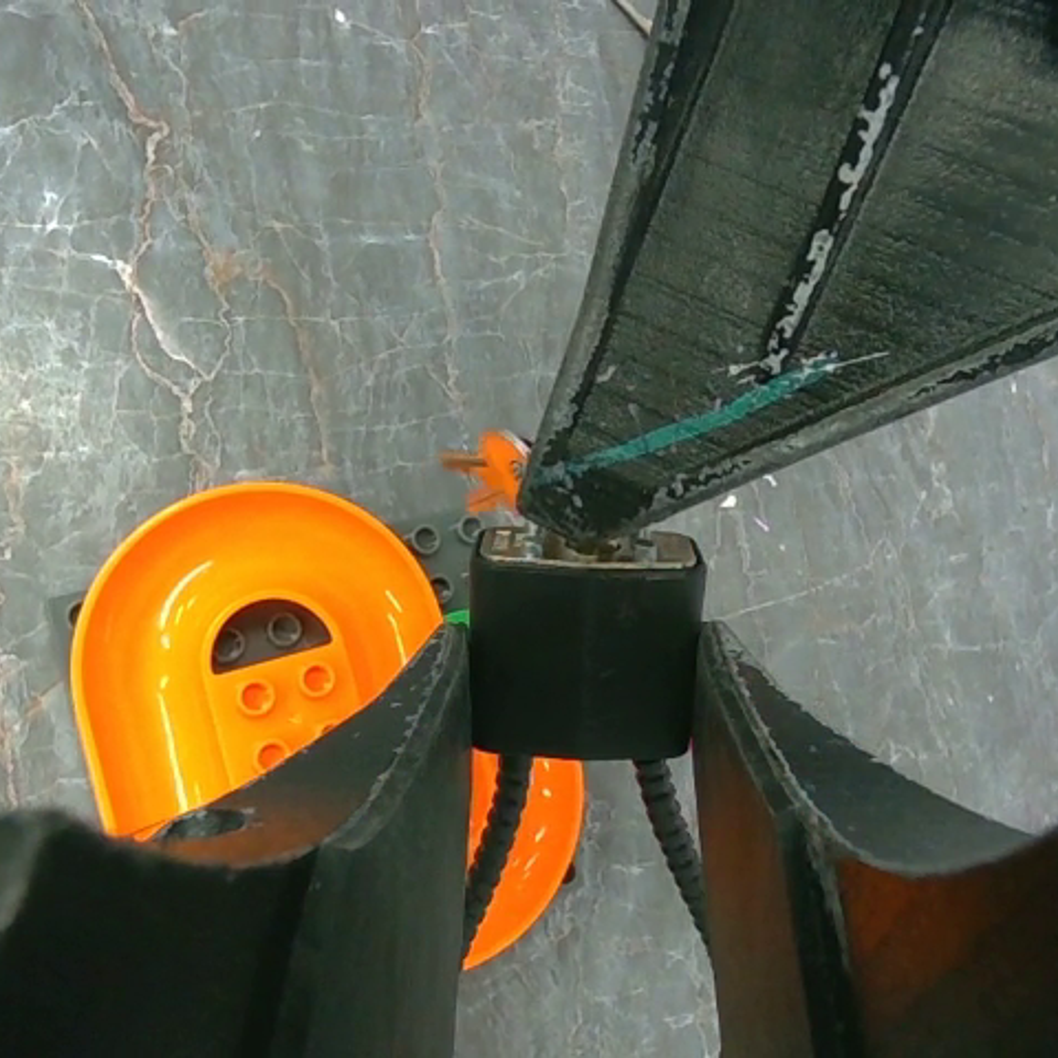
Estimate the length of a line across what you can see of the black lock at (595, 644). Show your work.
True size ≈ 3.2 cm
Edge pixels: (472, 640), (695, 648)
Size in pixels = sqrt((695 - 472)^2 + (648 - 640)^2) = 223 px
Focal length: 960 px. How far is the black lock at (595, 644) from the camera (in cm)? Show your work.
Depth = focal length * true size / size in pixels = 960 * 3.2 / 223 = 13.8 cm
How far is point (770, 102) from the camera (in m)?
0.099
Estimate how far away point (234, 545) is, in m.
0.251
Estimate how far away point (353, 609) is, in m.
0.263
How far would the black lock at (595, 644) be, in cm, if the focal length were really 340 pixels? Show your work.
Depth = focal length * true size / size in pixels = 340 * 3.2 / 223 = 4.9 cm
